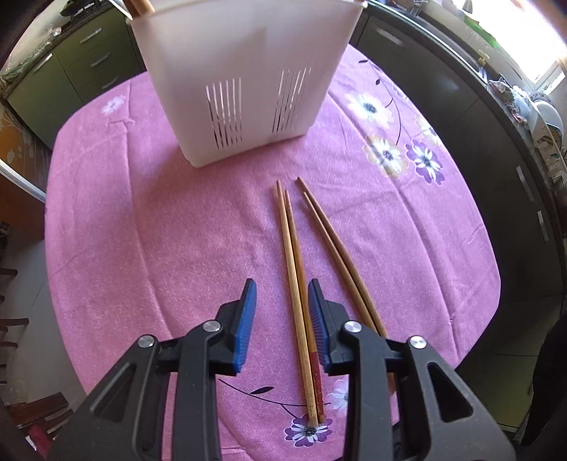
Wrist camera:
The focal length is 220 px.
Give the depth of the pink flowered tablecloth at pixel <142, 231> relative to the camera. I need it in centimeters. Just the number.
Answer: 17.3
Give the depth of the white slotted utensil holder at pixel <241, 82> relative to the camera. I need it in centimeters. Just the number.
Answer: 11.7
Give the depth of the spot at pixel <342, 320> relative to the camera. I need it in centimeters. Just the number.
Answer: 8.4
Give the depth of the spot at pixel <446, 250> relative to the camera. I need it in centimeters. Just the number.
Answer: 21.0
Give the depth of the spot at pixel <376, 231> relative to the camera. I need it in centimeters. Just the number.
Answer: 20.1
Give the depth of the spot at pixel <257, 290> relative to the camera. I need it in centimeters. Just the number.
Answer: 17.4
